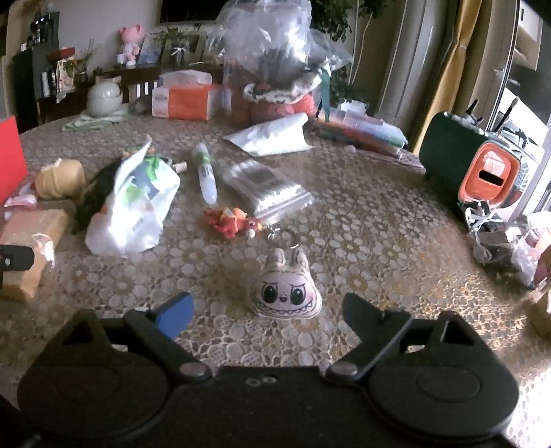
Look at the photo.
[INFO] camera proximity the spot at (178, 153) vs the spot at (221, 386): spot at (221, 386)
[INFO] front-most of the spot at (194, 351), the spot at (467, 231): spot at (194, 351)
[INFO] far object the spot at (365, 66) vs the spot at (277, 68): spot at (365, 66)
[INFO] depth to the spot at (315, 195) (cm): 32
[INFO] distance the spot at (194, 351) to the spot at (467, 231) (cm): 42
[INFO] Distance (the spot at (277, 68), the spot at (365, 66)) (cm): 141
